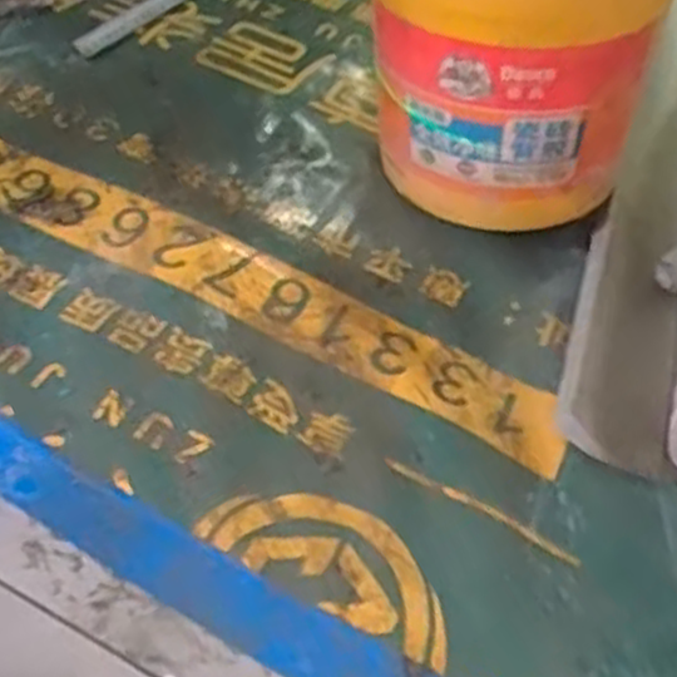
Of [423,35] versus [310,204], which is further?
[310,204]

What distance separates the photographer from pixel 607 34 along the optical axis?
62.5cm

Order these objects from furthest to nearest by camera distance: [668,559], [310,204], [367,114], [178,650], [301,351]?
[367,114] > [310,204] > [301,351] > [668,559] > [178,650]

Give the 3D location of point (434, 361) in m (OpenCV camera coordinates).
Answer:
(0.069, 0.016, 0.670)

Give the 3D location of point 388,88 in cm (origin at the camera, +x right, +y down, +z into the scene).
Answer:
(3.9, -19.4, 69.7)

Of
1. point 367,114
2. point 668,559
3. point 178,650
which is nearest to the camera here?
point 178,650

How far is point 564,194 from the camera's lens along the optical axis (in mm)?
720

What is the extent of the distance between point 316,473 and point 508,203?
273mm

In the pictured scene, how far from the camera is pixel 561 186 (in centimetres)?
71.1

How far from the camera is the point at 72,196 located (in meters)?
0.728

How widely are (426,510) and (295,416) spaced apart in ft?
0.351

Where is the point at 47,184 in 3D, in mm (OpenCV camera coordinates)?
(-240, -126, 740)

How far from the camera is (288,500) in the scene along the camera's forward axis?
59.3 centimetres

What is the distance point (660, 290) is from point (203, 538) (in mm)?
415

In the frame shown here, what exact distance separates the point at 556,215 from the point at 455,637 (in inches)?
13.49

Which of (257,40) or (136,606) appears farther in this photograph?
(257,40)

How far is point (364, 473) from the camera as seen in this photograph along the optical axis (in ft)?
2.022

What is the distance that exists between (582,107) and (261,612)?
15.98 inches

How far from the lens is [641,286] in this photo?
2.425 feet

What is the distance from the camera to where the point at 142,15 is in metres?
0.893

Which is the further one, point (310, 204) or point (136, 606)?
point (310, 204)

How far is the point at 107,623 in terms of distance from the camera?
0.533m

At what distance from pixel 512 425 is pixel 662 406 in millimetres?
111
